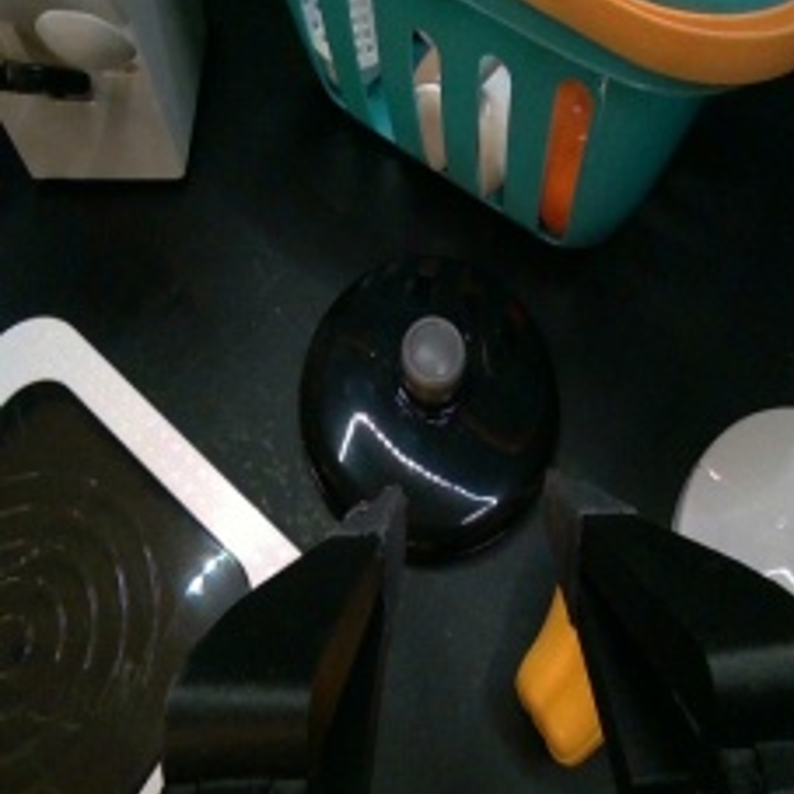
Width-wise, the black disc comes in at 110 mm.
